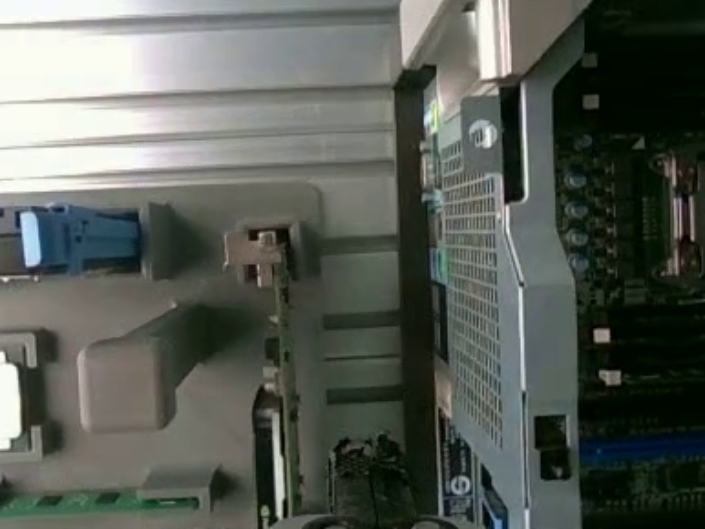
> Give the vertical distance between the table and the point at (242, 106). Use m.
0.000 m
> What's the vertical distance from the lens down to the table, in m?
0.372 m
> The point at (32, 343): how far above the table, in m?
0.016 m
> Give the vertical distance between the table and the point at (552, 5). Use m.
0.159 m
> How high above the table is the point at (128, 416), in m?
0.140 m
